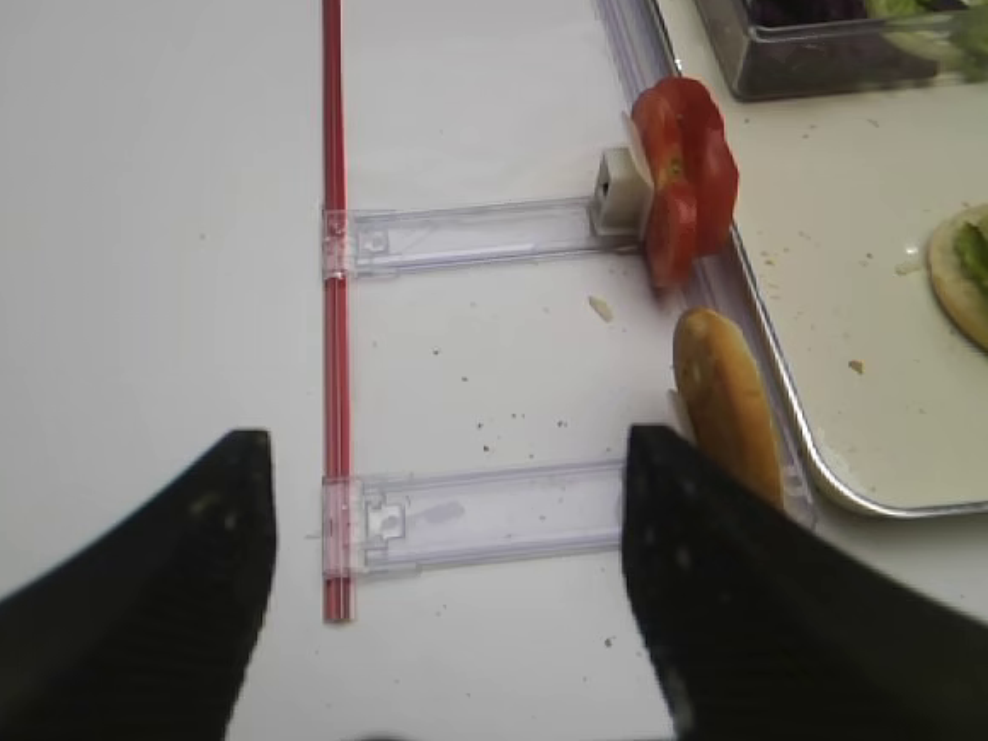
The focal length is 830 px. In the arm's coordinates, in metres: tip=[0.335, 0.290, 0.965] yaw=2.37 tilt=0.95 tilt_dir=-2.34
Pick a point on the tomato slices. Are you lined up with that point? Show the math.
Tomato slices: at (680, 179)
Spot straight below the gripper: (444, 697)
Error right in the picture ≈ 0.101 m
Error up in the picture ≈ 0.190 m
Picture right, in the arm's axes = (cos(yaw), sin(yaw)) = (cos(2.37), sin(2.37)) = (-0.717, 0.697)
Picture up, in the arm's axes = (-sin(yaw), cos(yaw)) = (-0.697, -0.717)
Move = error right × picture right + error up × picture up = 0.101 × (-0.717, 0.697) + 0.190 × (-0.697, -0.717) = (-0.205, -0.066) m
Target = tip + move = (0.335, 0.290) + (-0.205, -0.066) = (0.130, 0.224) m
Length of the move = √((-0.205)² + (-0.066)²) = 0.215 m
Lined up (within 0.02 m)? 0.215 ≥ 0.02, so no
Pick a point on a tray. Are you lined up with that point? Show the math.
Tray: at (886, 418)
Spot straight below the gripper: (444, 697)
Error right in the picture ≈ 0.184 m
Error up in the picture ≈ 0.104 m
Picture right, in the arm's axes = (cos(yaw), sin(yaw)) = (cos(2.37), sin(2.37)) = (-0.717, 0.697)
Picture up, in the arm's axes = (-sin(yaw), cos(yaw)) = (-0.697, -0.717)
Move = error right × picture right + error up × picture up = 0.184 × (-0.717, 0.697) + 0.104 × (-0.697, -0.717) = (-0.204, 0.054) m
Target = tip + move = (0.335, 0.290) + (-0.204, 0.054) = (0.131, 0.344) m
Length of the move = √((-0.204)² + 0.054²) = 0.211 m
Lined up (within 0.02 m)? 0.211 ≥ 0.02, so no
